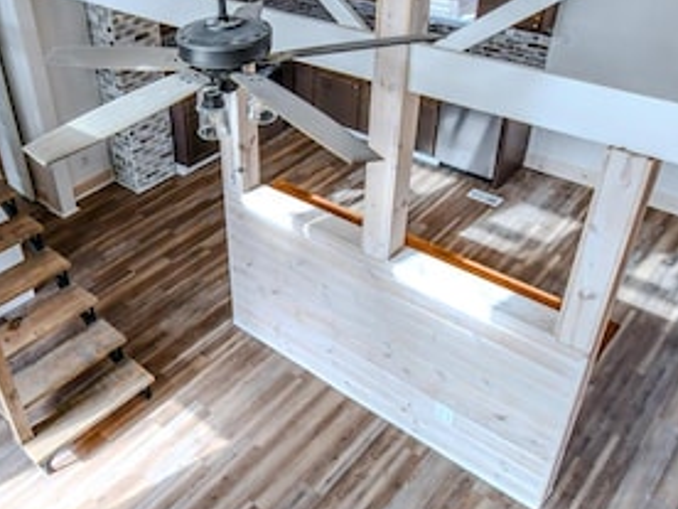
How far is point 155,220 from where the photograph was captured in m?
6.36

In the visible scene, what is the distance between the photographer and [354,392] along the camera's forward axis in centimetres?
481

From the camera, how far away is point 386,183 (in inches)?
147

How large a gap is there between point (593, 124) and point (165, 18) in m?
2.31

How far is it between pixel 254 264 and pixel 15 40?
9.07 feet

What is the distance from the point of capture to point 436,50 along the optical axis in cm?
311

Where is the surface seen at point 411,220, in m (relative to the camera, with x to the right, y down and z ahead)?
(0.62, -0.33, 6.63)

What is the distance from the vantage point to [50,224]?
630cm

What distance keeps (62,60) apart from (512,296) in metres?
2.58

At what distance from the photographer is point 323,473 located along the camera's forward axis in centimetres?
437

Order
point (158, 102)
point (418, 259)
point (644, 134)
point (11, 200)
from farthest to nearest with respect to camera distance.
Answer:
point (11, 200) > point (418, 259) > point (644, 134) > point (158, 102)

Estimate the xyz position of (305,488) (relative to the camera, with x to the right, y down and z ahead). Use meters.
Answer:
(-0.22, 1.33, 4.27)

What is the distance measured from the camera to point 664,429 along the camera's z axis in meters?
4.84

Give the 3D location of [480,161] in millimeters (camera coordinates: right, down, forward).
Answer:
(1291, -905, 6994)

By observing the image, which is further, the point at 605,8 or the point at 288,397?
the point at 605,8

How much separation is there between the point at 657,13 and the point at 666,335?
247cm

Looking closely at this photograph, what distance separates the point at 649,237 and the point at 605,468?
254cm

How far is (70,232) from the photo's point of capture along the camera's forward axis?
6210 mm

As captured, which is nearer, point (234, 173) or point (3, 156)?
point (234, 173)

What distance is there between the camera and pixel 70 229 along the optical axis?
6238mm

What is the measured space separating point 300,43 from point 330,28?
0.98 ft

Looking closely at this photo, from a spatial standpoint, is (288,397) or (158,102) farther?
(288,397)

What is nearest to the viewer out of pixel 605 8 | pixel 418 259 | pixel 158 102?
pixel 158 102
